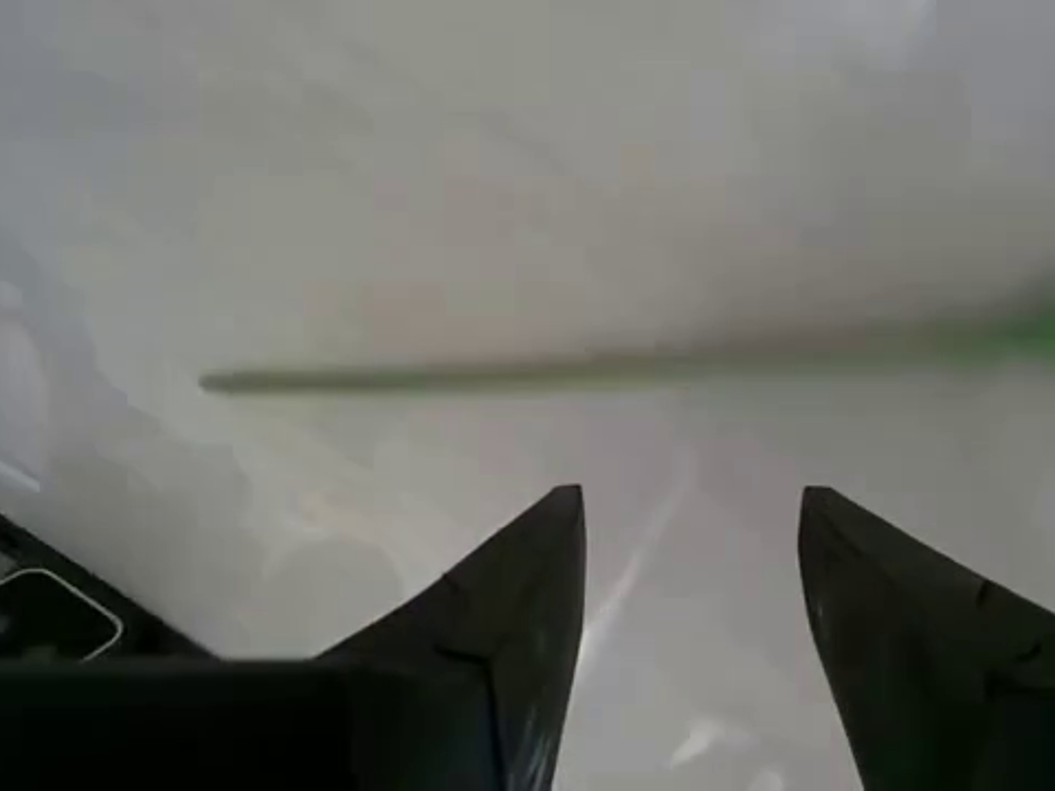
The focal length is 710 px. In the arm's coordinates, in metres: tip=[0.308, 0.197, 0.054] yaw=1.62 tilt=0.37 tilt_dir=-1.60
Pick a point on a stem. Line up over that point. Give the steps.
Stem: at (574, 368)
Spot straight below the gripper: (761, 405)
Offset right in the picture ≈ -0.045 m
Offset up in the picture ≈ 0.004 m
Picture right, in the arm's axes = (cos(yaw), sin(yaw)) = (cos(1.62), sin(1.62)) = (-0.049, 0.999)
Picture up, in the arm's axes = (-sin(yaw), cos(yaw)) = (-0.999, -0.049)
Move = offset right * picture right + offset up * picture up = -0.045 * (-0.049, 0.999) + 0.004 * (-0.999, -0.049) = (-0.002, -0.045) m
Goal = tip + move = (0.308, 0.197) + (-0.002, -0.045) = (0.306, 0.152) m
Length of the move = sqrt((-0.002)^2 + (-0.045)^2) = 0.045 m
Lined up before the move (within 0.02 m)? 0.045 >= 0.02, so no
